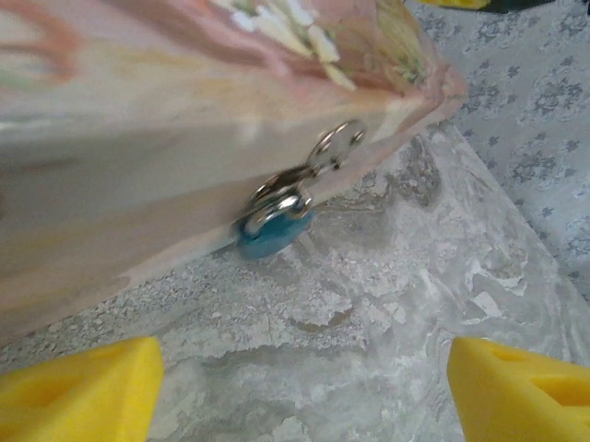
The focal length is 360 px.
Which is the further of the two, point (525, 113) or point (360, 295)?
point (525, 113)

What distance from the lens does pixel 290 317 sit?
15.0 centimetres

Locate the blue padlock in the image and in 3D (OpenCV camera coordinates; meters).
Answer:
(275, 232), at (-0.008, 0.004, 0.118)

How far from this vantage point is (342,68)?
0.286ft

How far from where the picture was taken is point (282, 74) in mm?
69

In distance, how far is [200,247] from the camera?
0.118 metres

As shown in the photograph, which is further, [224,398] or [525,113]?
[525,113]

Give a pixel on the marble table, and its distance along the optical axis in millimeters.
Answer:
(388, 304), 193 millimeters

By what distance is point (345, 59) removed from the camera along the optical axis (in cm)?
9.1

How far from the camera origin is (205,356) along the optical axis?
120 mm

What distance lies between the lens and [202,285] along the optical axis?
0.132m

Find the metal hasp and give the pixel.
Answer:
[333, 145]

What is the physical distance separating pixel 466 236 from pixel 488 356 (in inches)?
9.73

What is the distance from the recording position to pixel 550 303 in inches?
13.63

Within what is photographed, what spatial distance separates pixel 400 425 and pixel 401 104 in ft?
0.441

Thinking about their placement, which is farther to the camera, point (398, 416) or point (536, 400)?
point (398, 416)

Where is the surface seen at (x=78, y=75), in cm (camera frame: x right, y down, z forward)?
(-2.5, -1.7, 4.1)

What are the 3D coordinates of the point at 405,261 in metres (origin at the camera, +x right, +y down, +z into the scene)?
(0.065, 0.024, 0.224)

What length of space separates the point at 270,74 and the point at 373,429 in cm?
14.3

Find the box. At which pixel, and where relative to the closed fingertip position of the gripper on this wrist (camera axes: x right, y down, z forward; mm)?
[138, 138], offset (-21, -45, -48)

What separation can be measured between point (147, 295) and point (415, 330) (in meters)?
0.142
